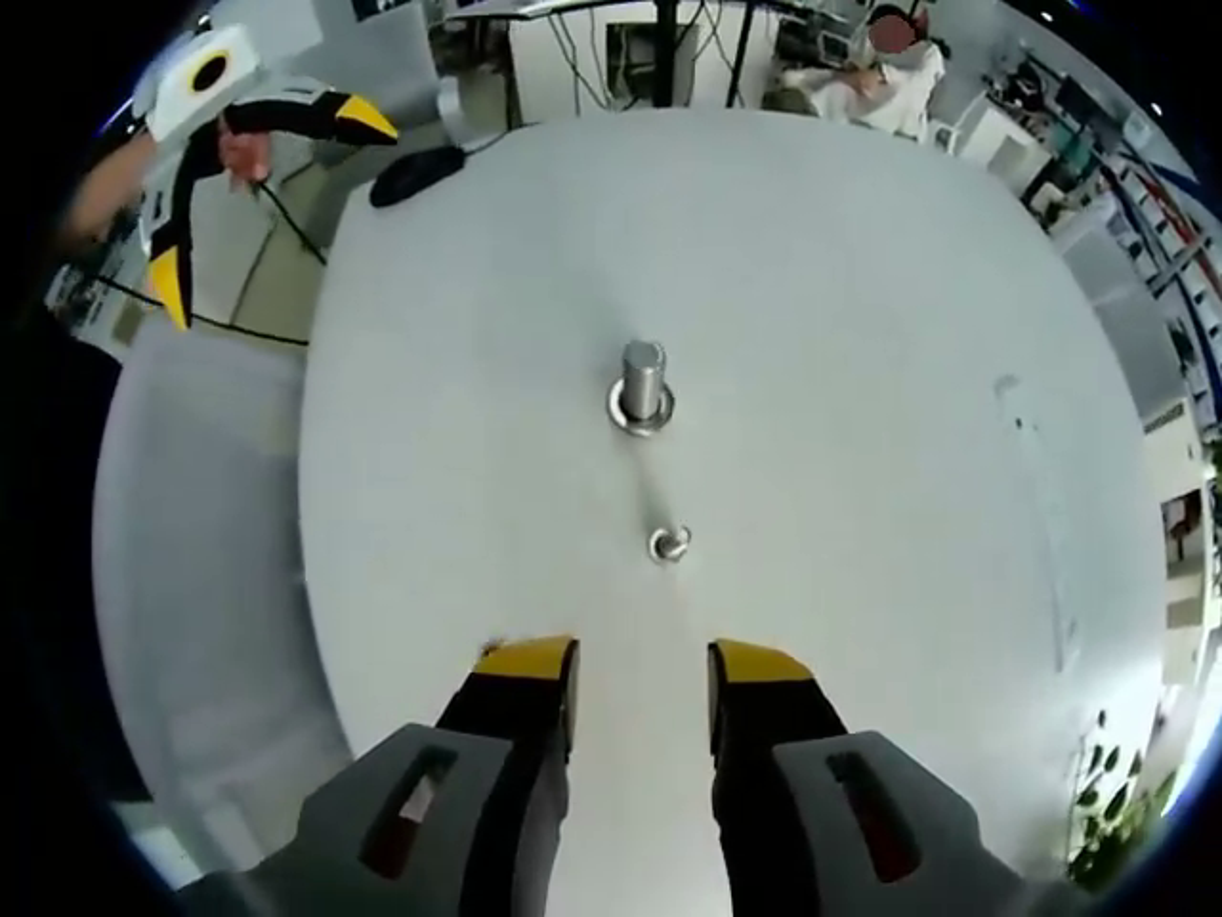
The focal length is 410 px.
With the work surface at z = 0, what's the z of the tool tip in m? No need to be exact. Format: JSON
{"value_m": 0.08}
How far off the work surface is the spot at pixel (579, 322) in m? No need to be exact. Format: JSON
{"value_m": 0.00}
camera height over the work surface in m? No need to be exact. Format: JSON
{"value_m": 0.22}
